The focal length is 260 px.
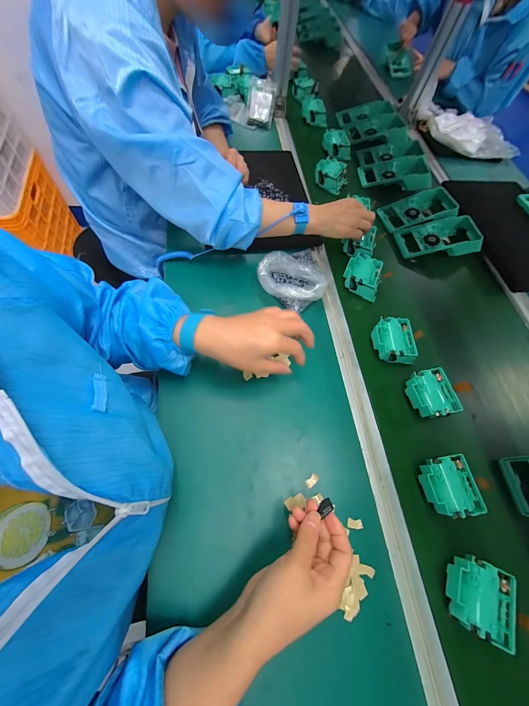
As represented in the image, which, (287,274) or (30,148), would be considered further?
(30,148)

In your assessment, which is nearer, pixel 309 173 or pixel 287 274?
pixel 287 274

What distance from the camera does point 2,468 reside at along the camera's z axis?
167 mm

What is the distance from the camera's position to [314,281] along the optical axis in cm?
46.1

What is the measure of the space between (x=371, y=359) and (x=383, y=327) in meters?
0.064

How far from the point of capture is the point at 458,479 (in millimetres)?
357

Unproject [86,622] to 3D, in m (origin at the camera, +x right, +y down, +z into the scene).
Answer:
(-0.138, 0.209, 0.202)

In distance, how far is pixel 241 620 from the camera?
0.798ft

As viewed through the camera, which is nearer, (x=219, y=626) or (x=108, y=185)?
(x=219, y=626)

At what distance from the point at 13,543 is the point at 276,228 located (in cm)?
50.9

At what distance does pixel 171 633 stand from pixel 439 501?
34.9 cm

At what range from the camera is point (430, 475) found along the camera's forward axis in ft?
1.174

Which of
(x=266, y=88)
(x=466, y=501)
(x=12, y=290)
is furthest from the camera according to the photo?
(x=266, y=88)

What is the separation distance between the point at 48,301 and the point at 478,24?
1734 mm

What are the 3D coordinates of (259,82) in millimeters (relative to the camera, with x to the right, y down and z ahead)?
(-14, -806, 773)

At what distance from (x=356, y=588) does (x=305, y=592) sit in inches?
4.97

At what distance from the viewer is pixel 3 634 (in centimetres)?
13.6

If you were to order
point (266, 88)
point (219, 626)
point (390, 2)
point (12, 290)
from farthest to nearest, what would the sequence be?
point (390, 2)
point (266, 88)
point (219, 626)
point (12, 290)

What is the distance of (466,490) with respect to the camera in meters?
0.353

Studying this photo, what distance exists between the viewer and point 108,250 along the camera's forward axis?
625mm

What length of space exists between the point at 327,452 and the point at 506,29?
5.368 ft

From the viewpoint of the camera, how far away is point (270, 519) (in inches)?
13.42

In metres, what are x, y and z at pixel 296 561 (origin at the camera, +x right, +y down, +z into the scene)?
(0.032, 0.204, 0.253)
